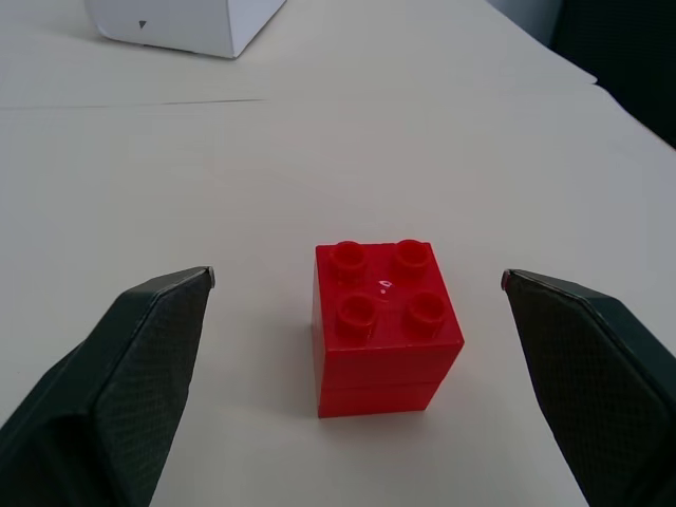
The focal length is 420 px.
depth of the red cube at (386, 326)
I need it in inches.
4.0
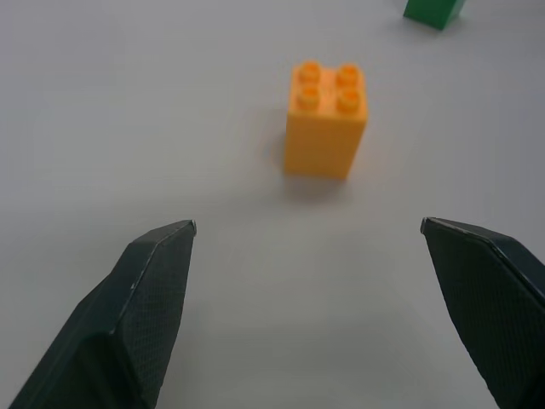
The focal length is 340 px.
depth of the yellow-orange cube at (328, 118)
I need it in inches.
5.3
